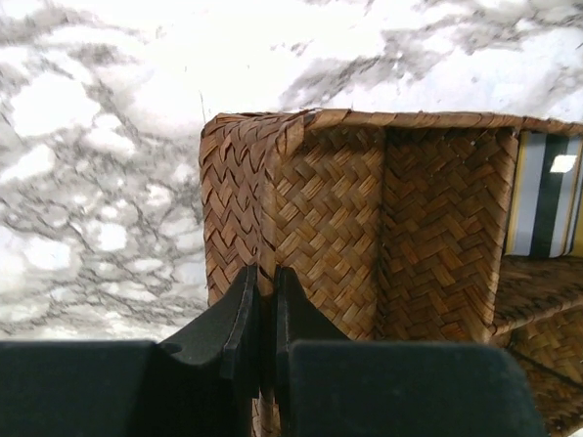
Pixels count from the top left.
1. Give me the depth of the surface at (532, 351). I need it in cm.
29.6 centimeters.
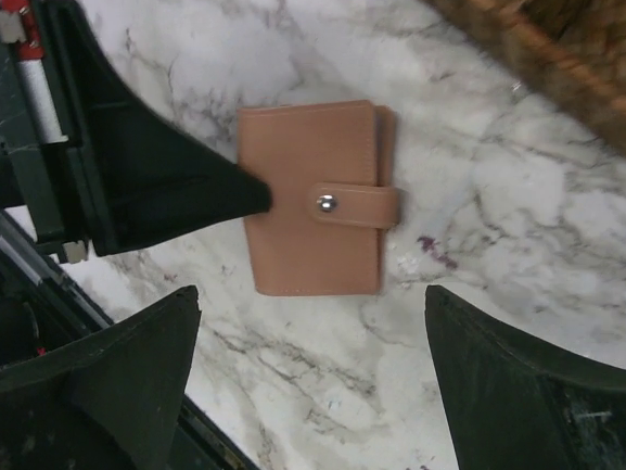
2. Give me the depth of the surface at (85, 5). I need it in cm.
33.8 centimeters.
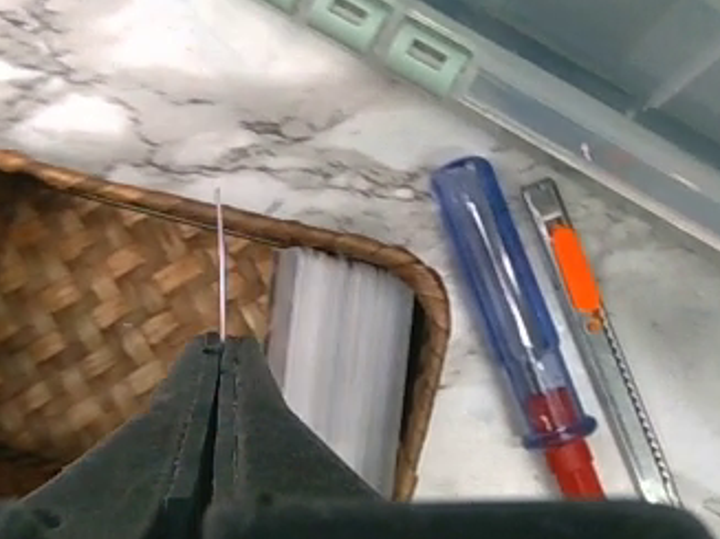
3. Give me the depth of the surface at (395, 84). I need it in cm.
30.4 centimeters.
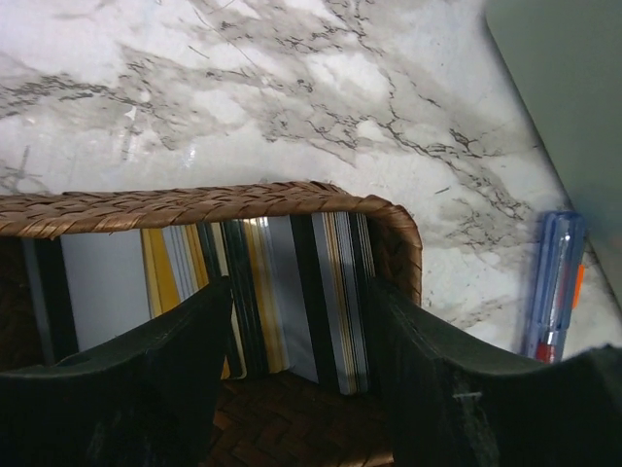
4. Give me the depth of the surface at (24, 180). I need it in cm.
16.3 centimeters.
